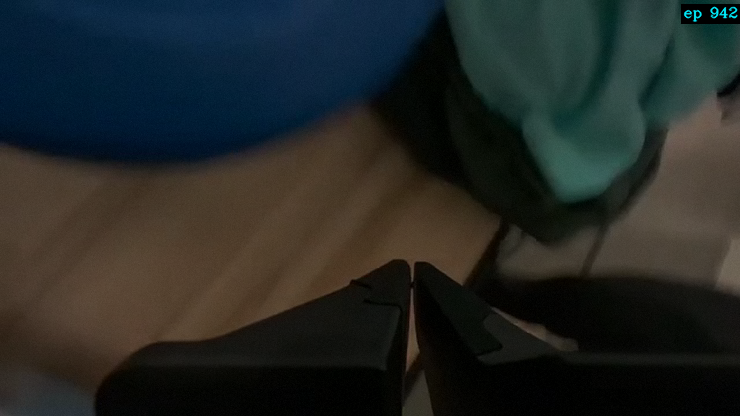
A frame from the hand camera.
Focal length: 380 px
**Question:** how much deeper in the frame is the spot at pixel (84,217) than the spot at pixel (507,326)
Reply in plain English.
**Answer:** Depth difference is 6 inches.

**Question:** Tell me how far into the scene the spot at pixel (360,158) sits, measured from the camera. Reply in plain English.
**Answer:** That's 12 inches.

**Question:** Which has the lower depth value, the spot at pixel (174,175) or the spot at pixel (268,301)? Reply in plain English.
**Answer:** Looks like the spot at pixel (174,175).

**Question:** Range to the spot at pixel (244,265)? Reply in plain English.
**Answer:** The depth is 10 inches.

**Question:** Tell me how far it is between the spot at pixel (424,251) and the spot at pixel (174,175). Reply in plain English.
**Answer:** It's about 8 inches.

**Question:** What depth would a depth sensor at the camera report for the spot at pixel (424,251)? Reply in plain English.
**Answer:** 13 inches, roughly.

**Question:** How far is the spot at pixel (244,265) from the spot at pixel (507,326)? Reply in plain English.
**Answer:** My estimate is 9 inches.

